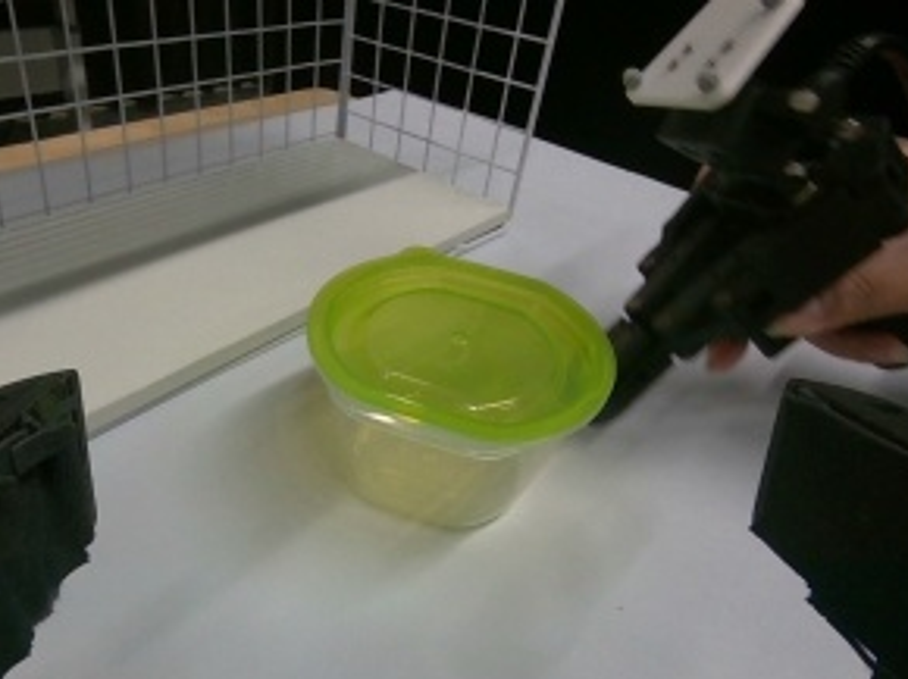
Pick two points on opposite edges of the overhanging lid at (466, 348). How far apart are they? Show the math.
True span ≈ 9.9 cm
Opposite edges: (311, 306), (610, 387)
Span in pixels = √((610 − 311)² + (387 − 306)²) = 310 px
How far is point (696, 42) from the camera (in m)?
0.233
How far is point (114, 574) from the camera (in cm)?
21.5
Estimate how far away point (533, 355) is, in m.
0.237
